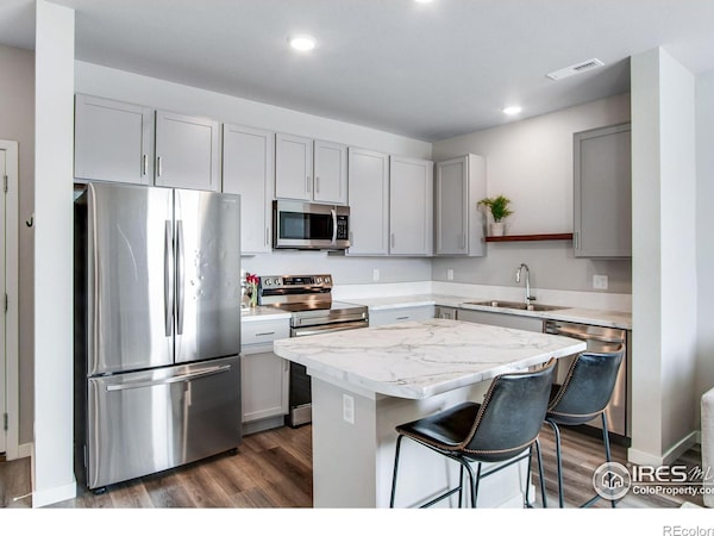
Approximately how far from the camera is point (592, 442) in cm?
318

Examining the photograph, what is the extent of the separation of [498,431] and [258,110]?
325 cm

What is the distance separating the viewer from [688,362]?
10.1 feet

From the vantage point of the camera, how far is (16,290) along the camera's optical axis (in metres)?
2.91

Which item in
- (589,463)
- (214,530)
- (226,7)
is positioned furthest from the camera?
(589,463)

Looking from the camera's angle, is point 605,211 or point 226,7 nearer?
point 226,7

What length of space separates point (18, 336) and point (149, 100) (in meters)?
1.84

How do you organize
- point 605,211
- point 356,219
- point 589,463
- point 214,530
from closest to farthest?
point 214,530, point 589,463, point 605,211, point 356,219

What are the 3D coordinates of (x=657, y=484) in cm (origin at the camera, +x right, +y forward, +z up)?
(172, 259, -123)

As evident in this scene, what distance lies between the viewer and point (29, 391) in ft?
9.67

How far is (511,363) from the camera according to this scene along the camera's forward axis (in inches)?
68.2

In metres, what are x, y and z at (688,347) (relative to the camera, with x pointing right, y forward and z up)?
(2.24, 3.07, -0.54)

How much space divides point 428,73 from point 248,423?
9.18 feet

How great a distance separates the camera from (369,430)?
1768 millimetres

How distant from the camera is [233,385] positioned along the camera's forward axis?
294cm

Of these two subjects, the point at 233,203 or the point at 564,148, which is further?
the point at 564,148

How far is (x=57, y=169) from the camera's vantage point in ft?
7.75

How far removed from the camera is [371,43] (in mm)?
2754

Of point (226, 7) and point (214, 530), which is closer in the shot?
point (214, 530)

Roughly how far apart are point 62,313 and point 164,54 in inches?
67.8

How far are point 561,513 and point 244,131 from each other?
10.9ft

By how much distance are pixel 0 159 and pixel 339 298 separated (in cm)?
274

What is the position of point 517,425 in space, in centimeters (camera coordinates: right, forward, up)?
(55, 157, -54)
